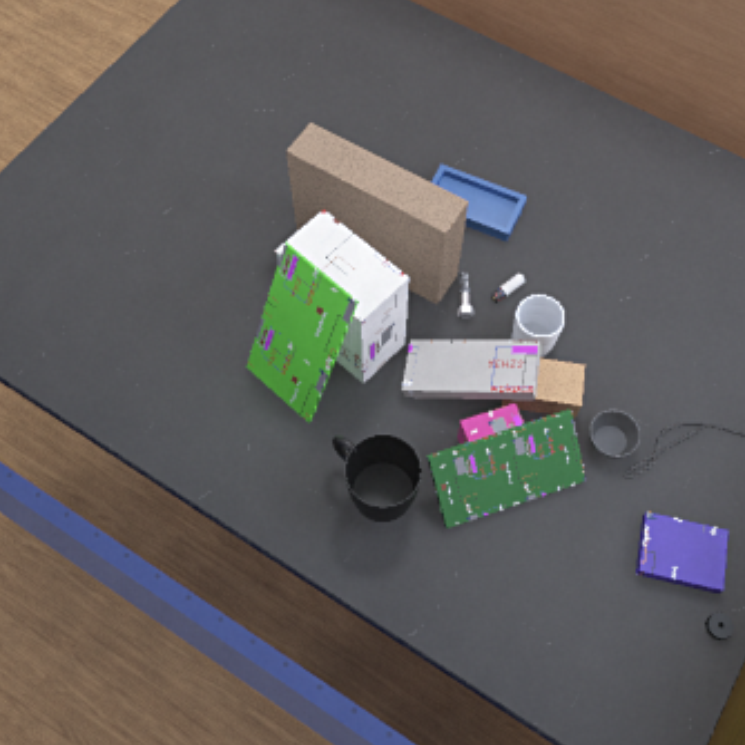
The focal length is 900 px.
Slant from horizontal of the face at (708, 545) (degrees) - 0 deg
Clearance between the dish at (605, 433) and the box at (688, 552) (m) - 0.069 metres
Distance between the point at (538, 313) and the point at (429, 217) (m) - 0.208 metres
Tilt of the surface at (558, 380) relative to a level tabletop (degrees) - 0 deg
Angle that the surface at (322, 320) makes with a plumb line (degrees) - 27 deg
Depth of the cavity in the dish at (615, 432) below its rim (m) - 0.024 metres
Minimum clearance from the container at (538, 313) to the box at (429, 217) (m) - 0.102 metres
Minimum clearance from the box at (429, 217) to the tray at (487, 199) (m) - 0.067 metres
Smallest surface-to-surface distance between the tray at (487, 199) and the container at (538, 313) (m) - 0.125 metres
